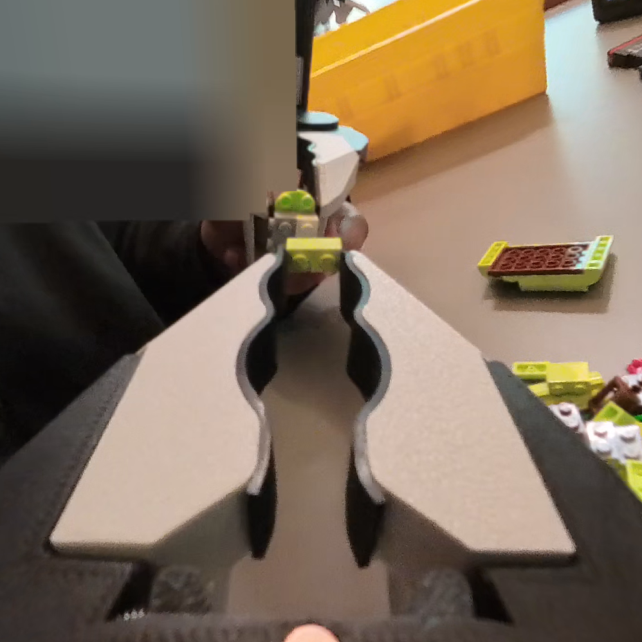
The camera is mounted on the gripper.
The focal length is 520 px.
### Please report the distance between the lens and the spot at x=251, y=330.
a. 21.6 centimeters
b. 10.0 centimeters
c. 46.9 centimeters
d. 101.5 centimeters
b

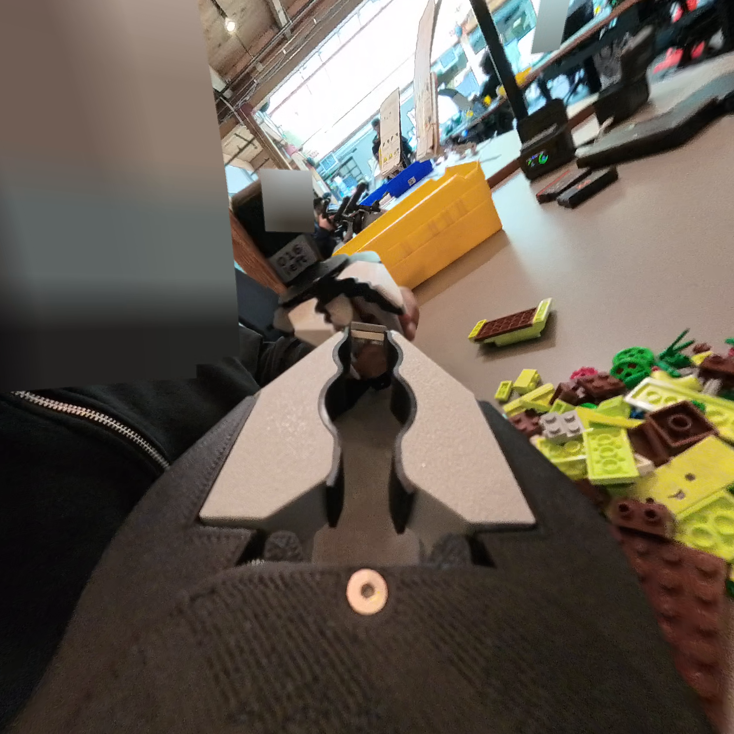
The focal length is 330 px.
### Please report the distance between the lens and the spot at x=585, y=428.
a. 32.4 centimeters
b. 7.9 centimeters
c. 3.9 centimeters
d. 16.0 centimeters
d

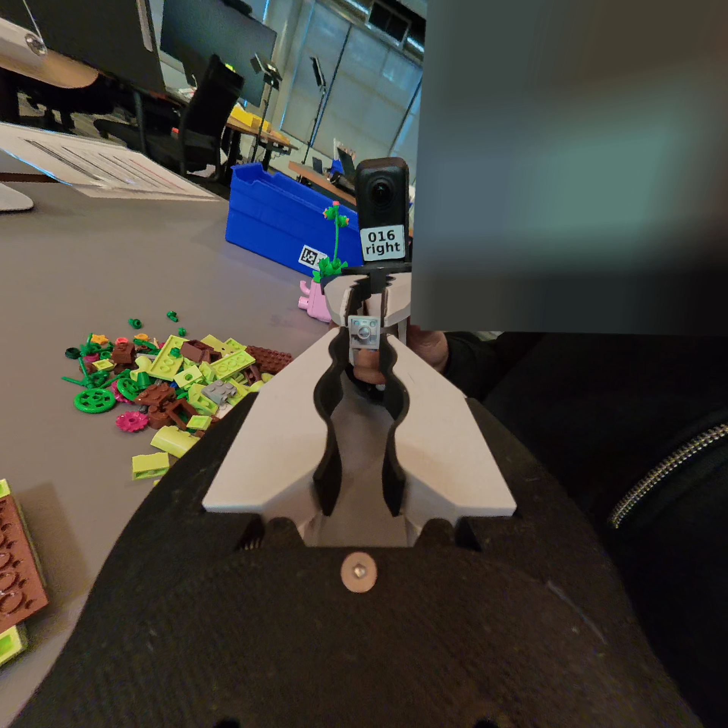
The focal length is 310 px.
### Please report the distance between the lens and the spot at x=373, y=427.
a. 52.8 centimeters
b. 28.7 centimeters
b

